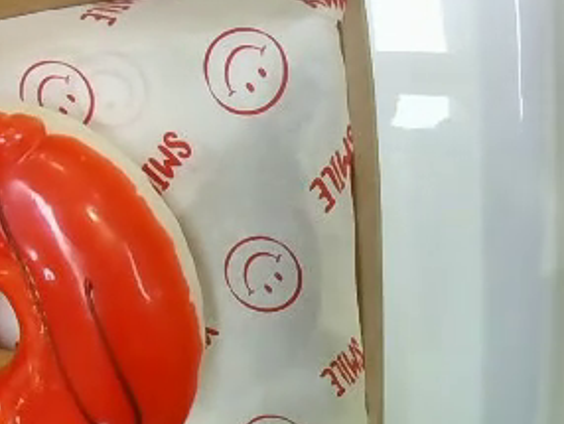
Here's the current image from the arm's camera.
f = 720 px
<question>Please determine how far apart the spot at 190,217 and the spot at 322,194 are. [centimeters] Tell me briefly.</question>
<answer>Somewhere around 3.0 cm.</answer>
<question>For this image, determine the depth of the spot at 184,142. [centimeters] Tell me briefly.</question>
<answer>Roughly 15.7 cm from the viewpoint.</answer>
<question>So how far away from us is the spot at 322,194 in this picture? [centimeters] Tell me briefly.</question>
<answer>Maybe 15.9 cm.</answer>
<question>Range to the spot at 495,359? [centimeters] Tell me briefly.</question>
<answer>Its depth is about 16.2 cm.</answer>
<question>How far from the camera would you say the spot at 190,217 is? [centimeters] Tell me briefly.</question>
<answer>16.1 cm from the camera.</answer>
